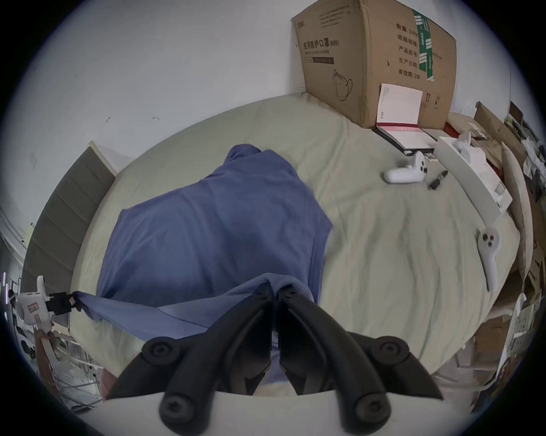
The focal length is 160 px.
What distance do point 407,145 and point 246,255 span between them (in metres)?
0.494

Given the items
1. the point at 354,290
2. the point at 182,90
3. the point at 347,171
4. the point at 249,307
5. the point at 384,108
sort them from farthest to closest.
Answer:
the point at 182,90, the point at 384,108, the point at 347,171, the point at 354,290, the point at 249,307

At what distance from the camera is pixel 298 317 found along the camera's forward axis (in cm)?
6.7

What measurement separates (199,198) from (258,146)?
0.735 ft

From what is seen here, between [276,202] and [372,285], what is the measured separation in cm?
20.2

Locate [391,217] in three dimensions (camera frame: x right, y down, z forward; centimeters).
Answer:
(20.3, -0.2, 23.0)

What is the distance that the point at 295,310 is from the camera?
0.072 metres

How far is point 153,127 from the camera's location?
0.732m

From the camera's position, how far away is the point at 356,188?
279 millimetres

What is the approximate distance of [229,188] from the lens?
0.315 m

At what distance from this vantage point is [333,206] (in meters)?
0.267

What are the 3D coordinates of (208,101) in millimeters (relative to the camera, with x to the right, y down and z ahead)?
(-366, -665, 716)

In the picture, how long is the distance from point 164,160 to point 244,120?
1.268 ft

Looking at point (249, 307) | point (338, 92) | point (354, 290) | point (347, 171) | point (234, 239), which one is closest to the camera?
point (249, 307)

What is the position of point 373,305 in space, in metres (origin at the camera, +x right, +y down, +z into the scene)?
(0.132, 0.115, 0.166)

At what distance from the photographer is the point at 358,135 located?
0.383 meters

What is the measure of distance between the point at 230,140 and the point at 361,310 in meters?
0.569

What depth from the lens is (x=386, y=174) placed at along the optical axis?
0.269m

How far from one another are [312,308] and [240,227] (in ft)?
0.687

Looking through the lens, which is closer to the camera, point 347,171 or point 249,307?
point 249,307

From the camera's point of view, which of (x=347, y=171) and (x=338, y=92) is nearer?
(x=347, y=171)

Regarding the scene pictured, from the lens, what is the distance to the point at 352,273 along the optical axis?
0.198m
